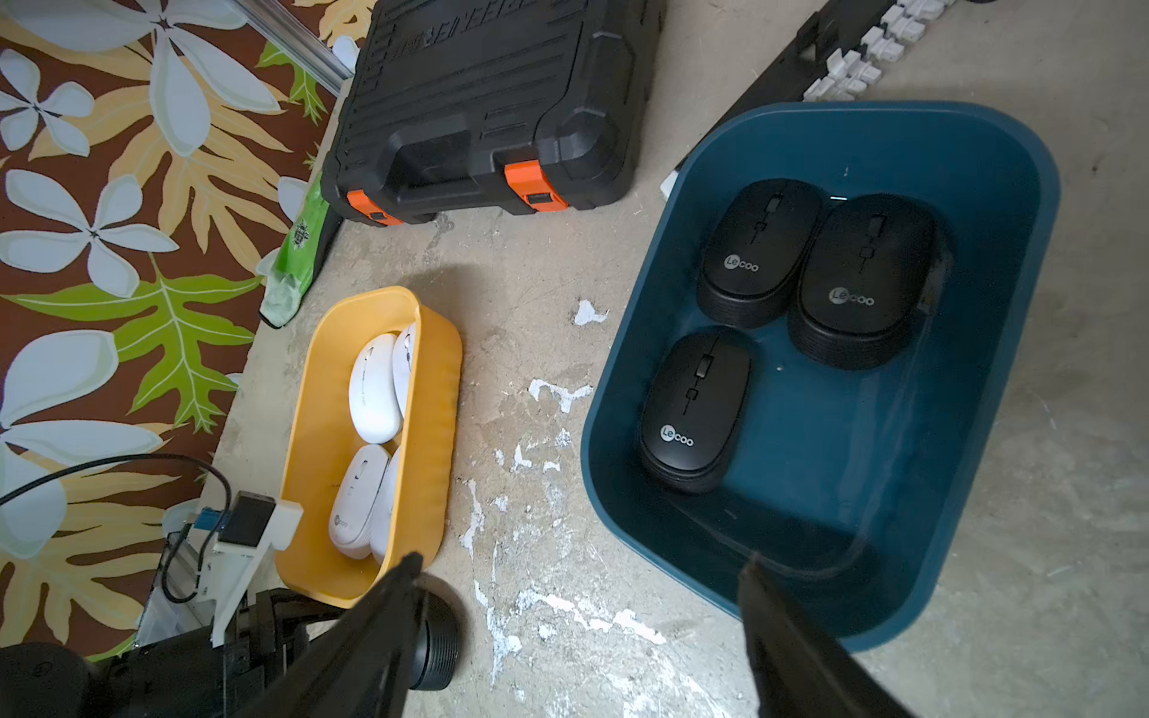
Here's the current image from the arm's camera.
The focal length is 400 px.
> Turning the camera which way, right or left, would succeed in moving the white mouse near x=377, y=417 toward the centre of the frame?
Left.
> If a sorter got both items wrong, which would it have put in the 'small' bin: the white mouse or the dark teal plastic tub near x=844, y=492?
The dark teal plastic tub.
